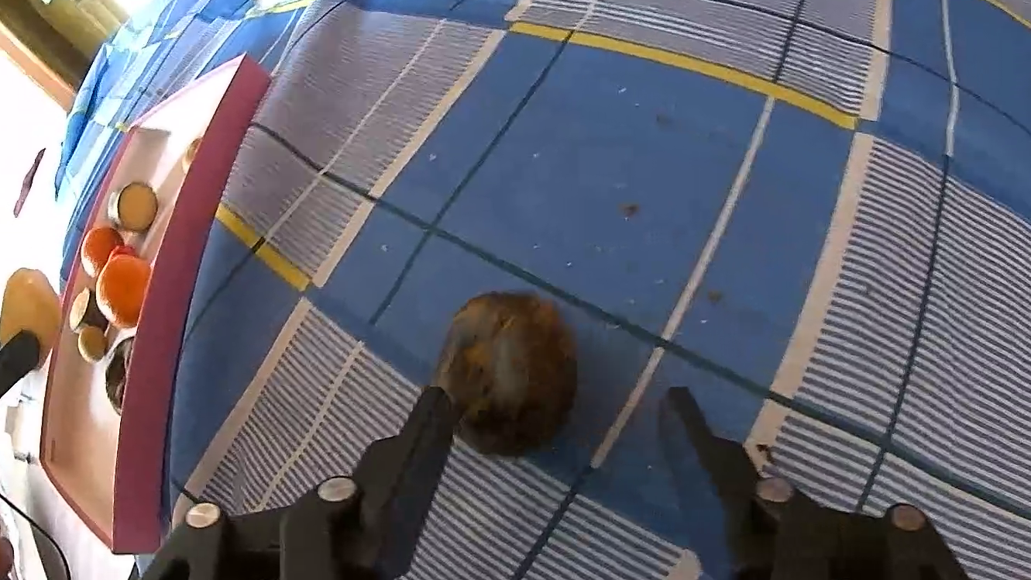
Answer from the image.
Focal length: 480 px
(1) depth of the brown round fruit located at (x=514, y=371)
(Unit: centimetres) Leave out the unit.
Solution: 11.7
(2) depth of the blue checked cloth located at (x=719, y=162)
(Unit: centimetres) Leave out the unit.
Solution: 16.1
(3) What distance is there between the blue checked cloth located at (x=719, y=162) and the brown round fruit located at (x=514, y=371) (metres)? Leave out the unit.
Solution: 0.104
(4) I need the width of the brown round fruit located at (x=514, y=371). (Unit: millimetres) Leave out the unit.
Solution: 40
